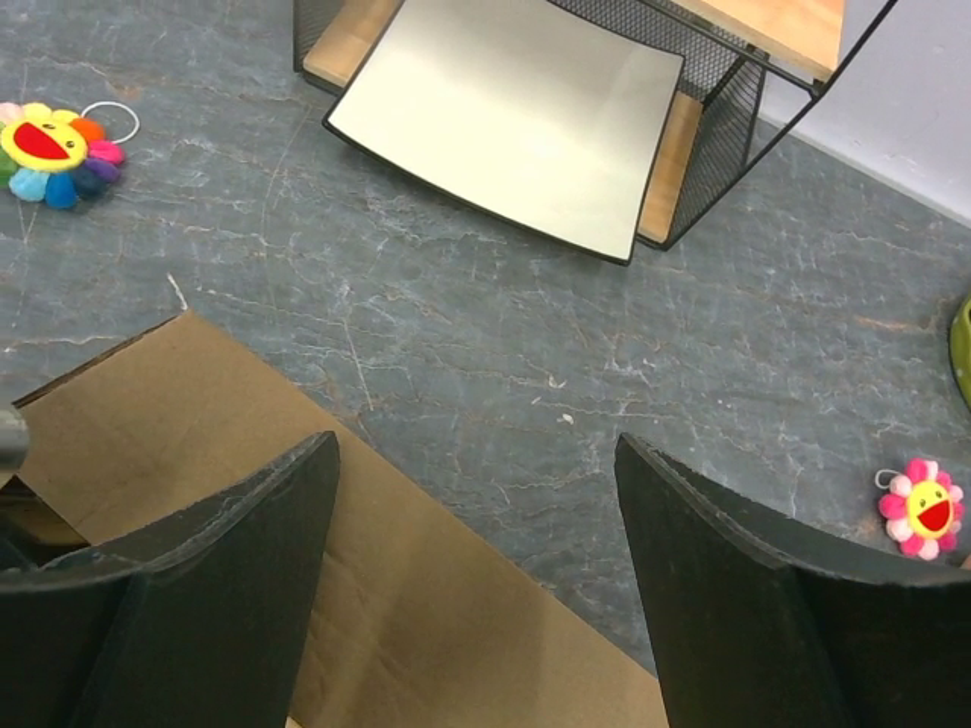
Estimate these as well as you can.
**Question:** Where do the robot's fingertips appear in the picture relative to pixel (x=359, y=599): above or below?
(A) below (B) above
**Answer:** (B)

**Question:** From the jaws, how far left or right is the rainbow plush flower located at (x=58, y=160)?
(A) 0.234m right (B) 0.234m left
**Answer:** (B)

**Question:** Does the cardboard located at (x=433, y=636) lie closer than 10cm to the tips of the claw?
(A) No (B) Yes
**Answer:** (B)

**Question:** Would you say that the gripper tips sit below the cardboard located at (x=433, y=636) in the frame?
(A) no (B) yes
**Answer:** (A)

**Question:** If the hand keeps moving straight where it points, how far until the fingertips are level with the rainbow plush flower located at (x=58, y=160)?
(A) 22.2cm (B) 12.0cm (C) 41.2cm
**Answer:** (A)

